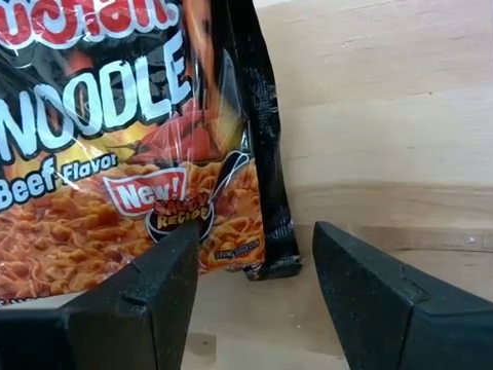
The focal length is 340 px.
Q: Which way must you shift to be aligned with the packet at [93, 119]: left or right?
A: Left, I think.
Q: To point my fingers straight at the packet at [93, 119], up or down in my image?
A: Head up to aim at the packet at [93, 119].
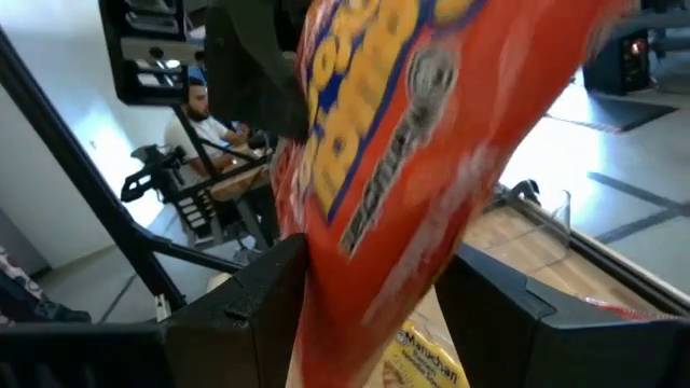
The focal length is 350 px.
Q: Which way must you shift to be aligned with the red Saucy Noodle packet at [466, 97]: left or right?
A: Right, I think.
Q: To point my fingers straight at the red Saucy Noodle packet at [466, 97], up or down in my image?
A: Head up to aim at the red Saucy Noodle packet at [466, 97].
